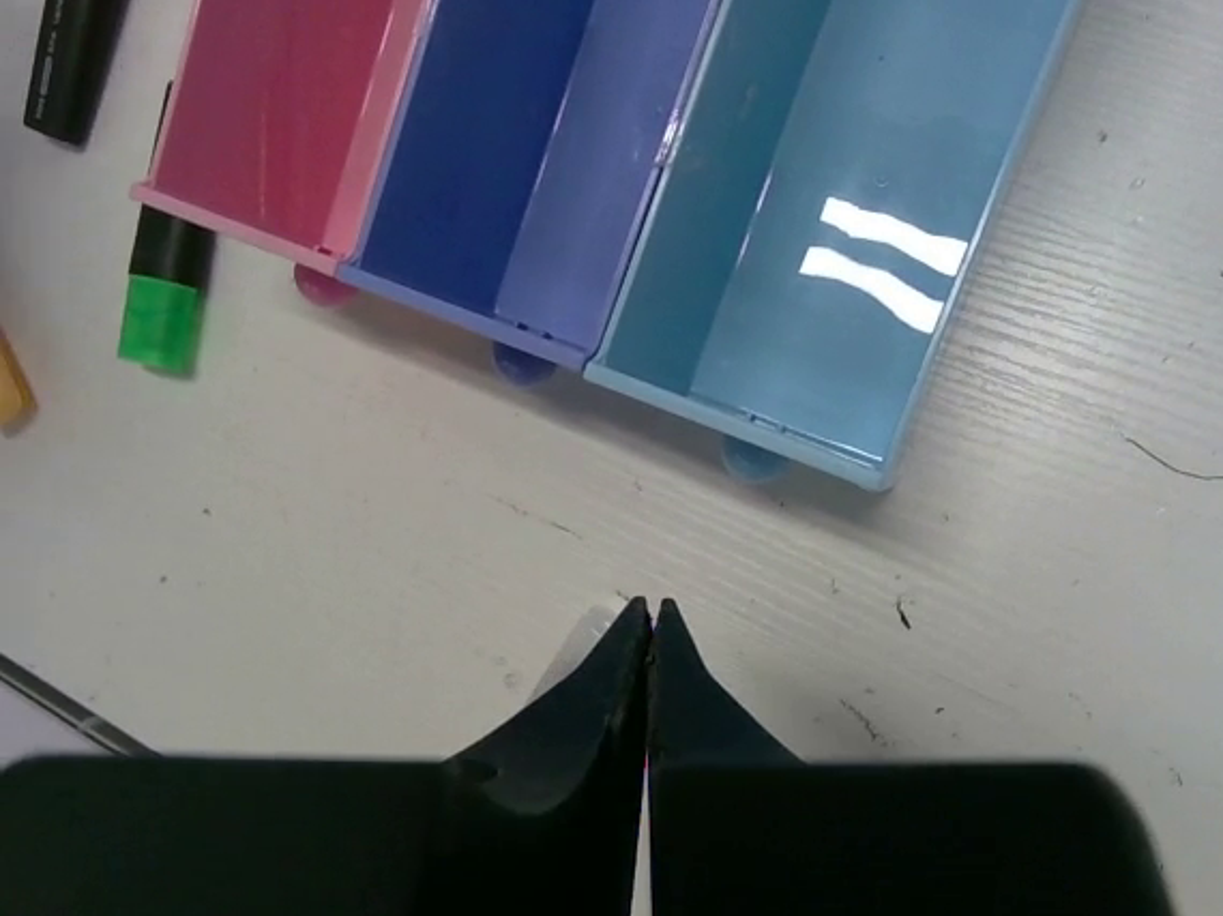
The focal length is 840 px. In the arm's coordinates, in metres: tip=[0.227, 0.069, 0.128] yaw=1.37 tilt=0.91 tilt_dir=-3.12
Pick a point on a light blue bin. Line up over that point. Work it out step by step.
Light blue bin: at (855, 125)
Going straight down, the gripper lands at: (770, 572)
Gap right in the image ≈ 0.026 m
Gap up in the image ≈ 0.133 m
Image right, in the arm's axes = (cos(yaw), sin(yaw)) = (cos(1.37), sin(1.37)) = (0.199, 0.980)
Image up, in the arm's axes = (-sin(yaw), cos(yaw)) = (-0.980, 0.199)
Move = gap right * image right + gap up * image up = 0.026 * (0.199, 0.980) + 0.133 * (-0.980, 0.199) = (-0.125, 0.052) m
Goal = tip + move = (0.227, 0.069) + (-0.125, 0.052) = (0.102, 0.121) m
Length of the move = sqrt((-0.125)^2 + 0.052^2) = 0.135 m
Lined up already (within 0.02 m)? 0.135 >= 0.02, so no
